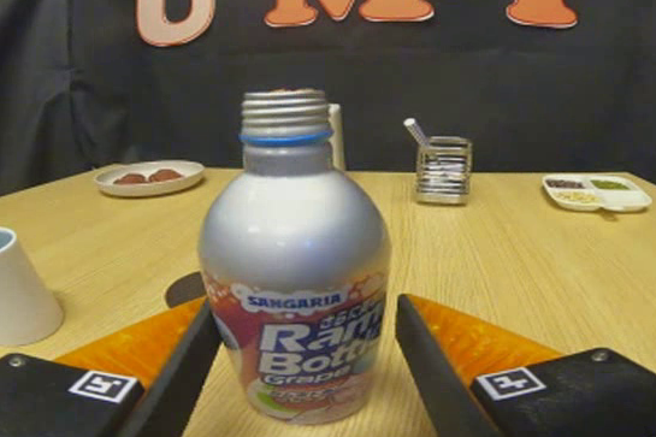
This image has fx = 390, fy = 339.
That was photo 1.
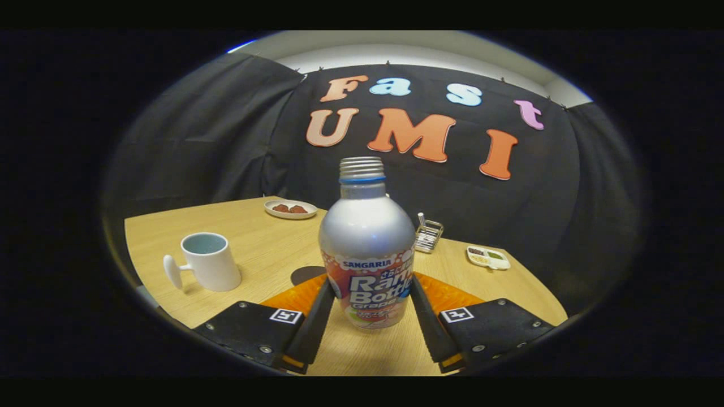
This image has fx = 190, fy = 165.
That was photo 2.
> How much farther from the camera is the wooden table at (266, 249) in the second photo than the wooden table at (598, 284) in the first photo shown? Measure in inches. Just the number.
4.7
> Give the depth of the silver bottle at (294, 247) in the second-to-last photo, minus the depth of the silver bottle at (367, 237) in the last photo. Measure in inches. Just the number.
0.9
